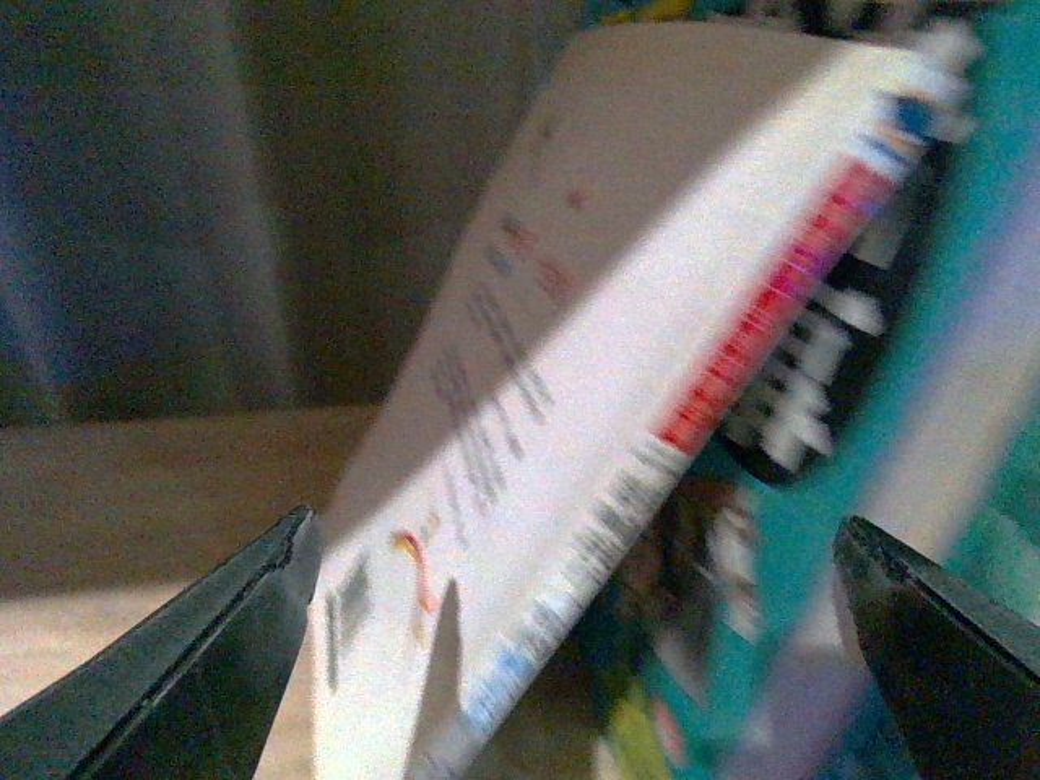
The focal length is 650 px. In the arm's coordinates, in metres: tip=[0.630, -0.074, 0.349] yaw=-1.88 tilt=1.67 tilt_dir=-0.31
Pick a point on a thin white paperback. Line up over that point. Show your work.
Thin white paperback: pixel (650, 376)
Spot straight below the gripper: (576, 539)
Error right in the picture: about 0.011 m
Error up in the picture: about 0.011 m
Picture right, in the arm's axes = (cos(yaw), sin(yaw)) = (cos(-1.88), sin(-1.88)) = (-0.304, -0.953)
Picture up, in the arm's axes = (-sin(yaw), cos(yaw)) = (0.953, -0.304)
Move = error right * picture right + error up * picture up = 0.011 * (-0.304, -0.953) + 0.011 * (0.953, -0.304) = (0.007, -0.014) m
Goal = tip + move = (0.630, -0.074) + (0.007, -0.014) = (0.637, -0.088) m
Distance to move = sqrt(0.007^2 + (-0.014)^2) = 0.016 m
Lined up already (within 0.02 m)? 0.016 < 0.02, so yes
